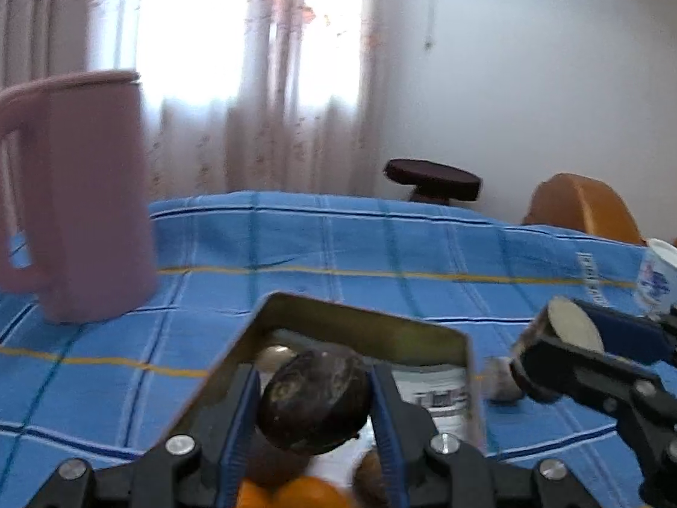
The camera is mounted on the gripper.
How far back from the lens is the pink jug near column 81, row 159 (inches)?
about 9.3 in
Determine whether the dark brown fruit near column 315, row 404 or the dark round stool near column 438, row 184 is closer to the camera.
the dark brown fruit
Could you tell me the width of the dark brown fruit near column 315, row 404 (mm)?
about 37 mm
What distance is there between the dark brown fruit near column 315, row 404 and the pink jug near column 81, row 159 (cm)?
about 26.1 cm
